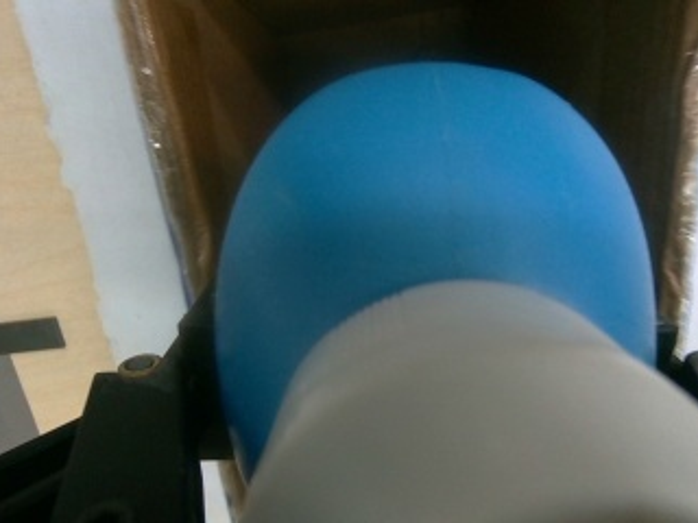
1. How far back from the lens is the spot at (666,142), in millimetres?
88 mm
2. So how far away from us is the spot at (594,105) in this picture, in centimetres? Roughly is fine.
11 cm
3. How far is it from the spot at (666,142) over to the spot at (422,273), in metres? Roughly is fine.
0.05 m
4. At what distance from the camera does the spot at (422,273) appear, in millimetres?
78 mm
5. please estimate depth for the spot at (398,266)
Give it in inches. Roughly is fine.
3 in
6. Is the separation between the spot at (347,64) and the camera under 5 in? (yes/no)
no
